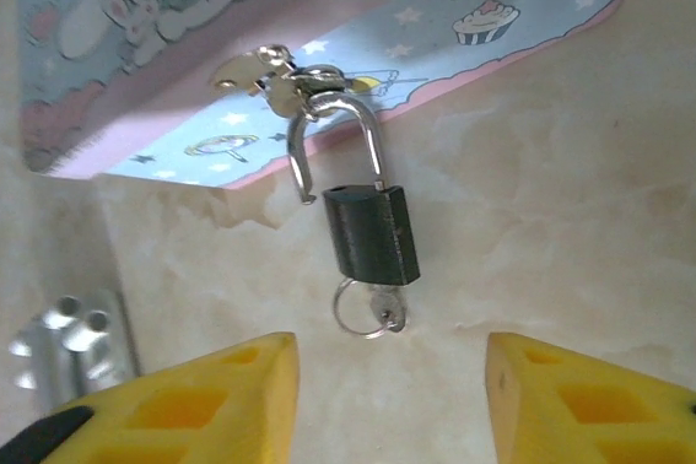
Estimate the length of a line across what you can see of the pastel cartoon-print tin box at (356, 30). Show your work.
Physical size ≈ 17.4 cm
Edge pixels: (21, 30), (578, 30)
Size in the image = 578 - 21 = 557 px
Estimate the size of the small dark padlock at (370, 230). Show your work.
Physical size ≈ 3.0 cm
Edge pixels: (362, 186), (381, 283)
Size in the image = sqrt((381 - 362)^2 + (283 - 186)^2) = 99 px
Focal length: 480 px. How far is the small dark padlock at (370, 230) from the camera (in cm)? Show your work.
Distance = focal length * physical size / size in the image = 480 * 3.0 / 99 = 14.5 cm
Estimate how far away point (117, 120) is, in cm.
12.2
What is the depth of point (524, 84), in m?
0.145
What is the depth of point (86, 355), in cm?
21.7
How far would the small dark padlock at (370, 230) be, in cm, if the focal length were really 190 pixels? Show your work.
Distance = focal length * physical size / size in the image = 190 * 3.0 / 99 = 5.8 cm
